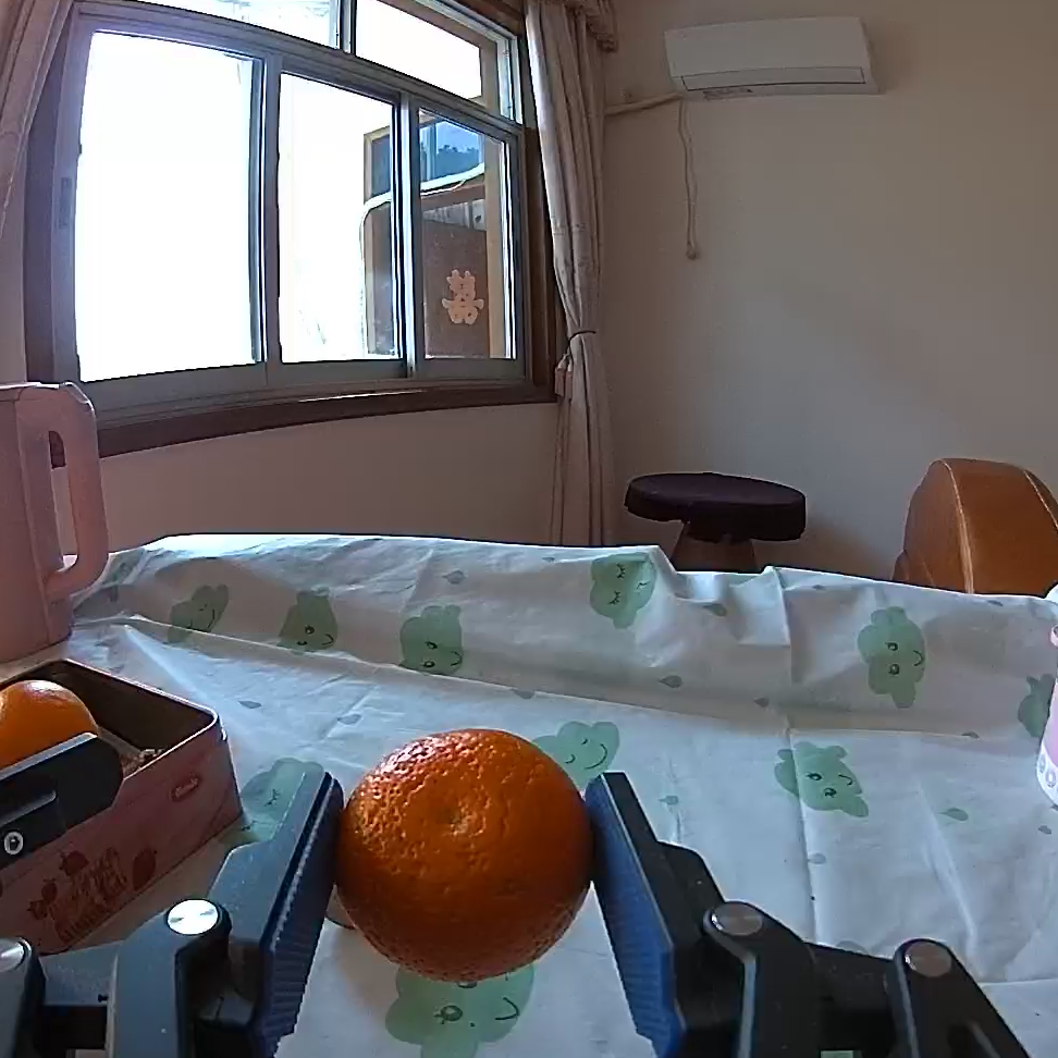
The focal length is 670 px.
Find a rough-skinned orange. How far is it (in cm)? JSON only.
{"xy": [465, 831], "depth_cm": 10.0}
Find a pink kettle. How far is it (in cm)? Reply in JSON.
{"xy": [0, 580], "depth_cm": 43.2}
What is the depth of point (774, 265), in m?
1.991
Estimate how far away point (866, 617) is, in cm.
35.2
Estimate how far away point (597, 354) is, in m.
2.269
